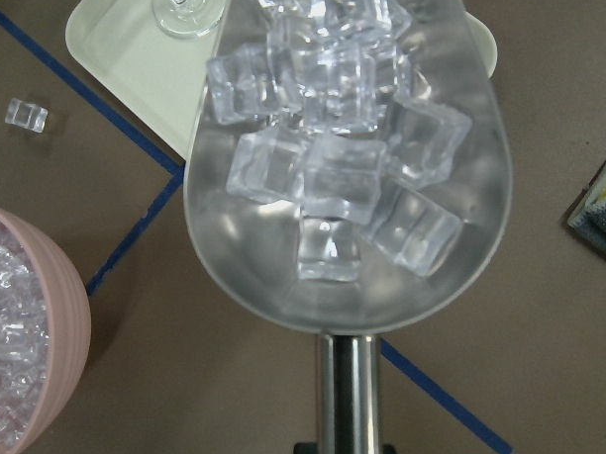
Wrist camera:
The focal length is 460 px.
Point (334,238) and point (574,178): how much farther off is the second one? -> 16.6 cm
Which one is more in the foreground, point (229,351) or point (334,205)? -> point (334,205)
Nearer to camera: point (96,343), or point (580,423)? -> point (580,423)
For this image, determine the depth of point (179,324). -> 36.6 cm
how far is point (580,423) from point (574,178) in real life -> 17.1 cm
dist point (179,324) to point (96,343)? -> 7.4 cm
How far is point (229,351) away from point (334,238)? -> 22.9 cm
